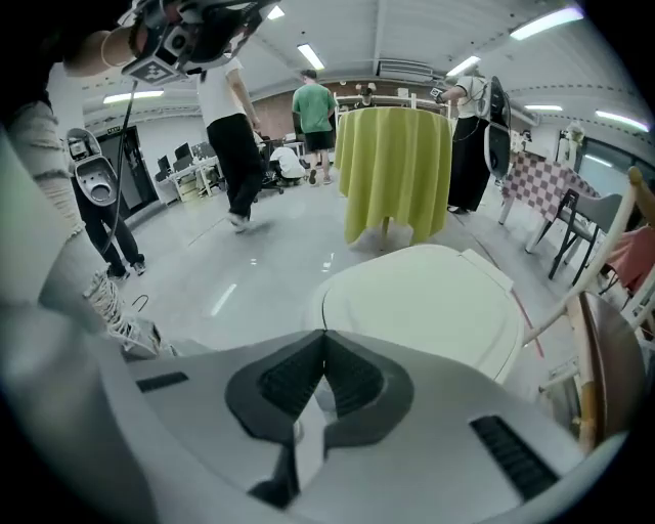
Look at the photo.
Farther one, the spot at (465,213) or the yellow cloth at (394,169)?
spot at (465,213)
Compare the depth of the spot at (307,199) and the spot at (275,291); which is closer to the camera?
spot at (275,291)
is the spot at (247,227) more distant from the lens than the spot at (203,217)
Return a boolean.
false
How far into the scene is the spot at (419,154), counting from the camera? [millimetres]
526
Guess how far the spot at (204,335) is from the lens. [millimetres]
568
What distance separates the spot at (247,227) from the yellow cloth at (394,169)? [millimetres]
1292
